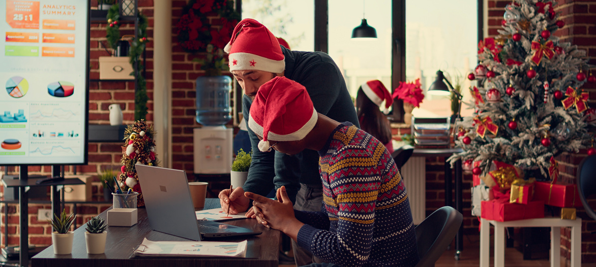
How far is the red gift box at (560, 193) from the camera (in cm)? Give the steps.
Edges: (532, 199), (582, 204)
True size: about 32.2 cm
Apparent size = sqrt((582 - 532)^2 + (204 - 199)^2) = 50 px
Focal length: about 480 px
Distance from the camera = focal length * true size / apparent size = 480 * 32.2 / 50 = 309.1 cm
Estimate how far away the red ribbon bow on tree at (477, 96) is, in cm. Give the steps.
Edges: (470, 87), (478, 105)
True size: about 14.5 cm
Apparent size = sqrt((478 - 470)^2 + (105 - 87)^2) = 20 px
Distance from the camera = focal length * true size / apparent size = 480 * 14.5 / 20 = 348.0 cm
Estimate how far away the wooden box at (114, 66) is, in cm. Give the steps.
Edges: (99, 68), (133, 68)
True size: about 25.0 cm
Apparent size = 133 - 99 = 34 px
Distance from the camera = focal length * true size / apparent size = 480 * 25.0 / 34 = 352.9 cm
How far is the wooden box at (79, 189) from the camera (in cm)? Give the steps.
Edges: (64, 187), (92, 187)
True size: about 20.1 cm
Apparent size = 92 - 64 = 28 px
Distance from the camera = focal length * true size / apparent size = 480 * 20.1 / 28 = 344.6 cm
